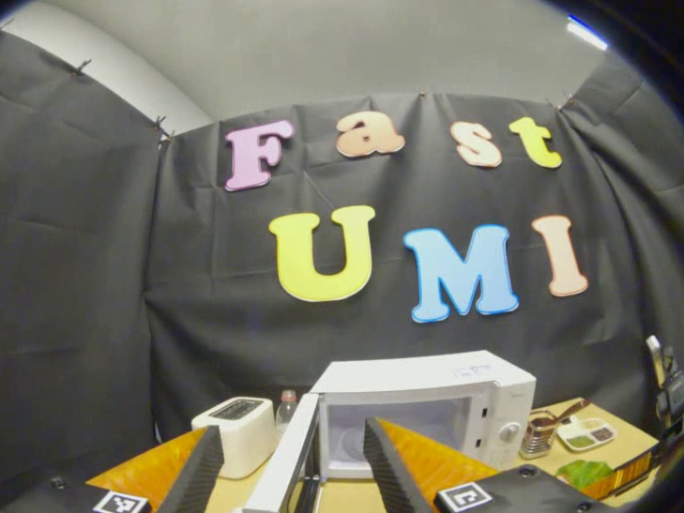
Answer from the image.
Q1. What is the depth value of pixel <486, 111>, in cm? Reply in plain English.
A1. The distance between the lens and pixel <486, 111> is 111.3cm.

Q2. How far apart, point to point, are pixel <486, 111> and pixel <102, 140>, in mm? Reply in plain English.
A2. Between pixel <486, 111> and pixel <102, 140>, the distance is 1637mm.

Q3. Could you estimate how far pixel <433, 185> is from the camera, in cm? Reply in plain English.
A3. The camera sees pixel <433, 185> at a depth of 101.0cm.

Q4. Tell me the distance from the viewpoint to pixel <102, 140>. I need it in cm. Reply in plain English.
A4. Pixel <102, 140> appears at a camera distance of 83.6cm.

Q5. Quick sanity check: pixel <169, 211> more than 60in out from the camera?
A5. nope

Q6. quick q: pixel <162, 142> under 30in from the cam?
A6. nope

